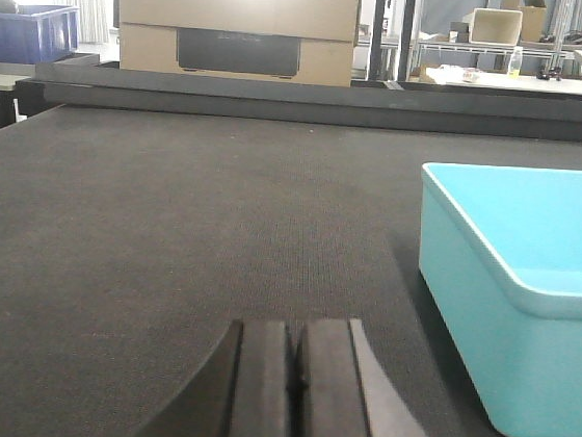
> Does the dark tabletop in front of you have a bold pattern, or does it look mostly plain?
Mostly plain, faintly mottled
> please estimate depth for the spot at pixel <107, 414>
Its depth is about 0.288 m.
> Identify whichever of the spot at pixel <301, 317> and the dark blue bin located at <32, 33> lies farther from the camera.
It's the dark blue bin located at <32, 33>.
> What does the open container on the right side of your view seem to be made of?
Smooth, opaque plastic
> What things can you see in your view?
I see my gripper's fingers, a dark tabletop, a turquoise bin, and, in the background, a dark blue bin, a large tan box-like object, shelves with boxes and a bottle.
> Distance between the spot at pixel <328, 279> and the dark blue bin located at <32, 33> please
That's roughly 1.423 m.
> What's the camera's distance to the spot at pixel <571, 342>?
Depth: 0.259 m.
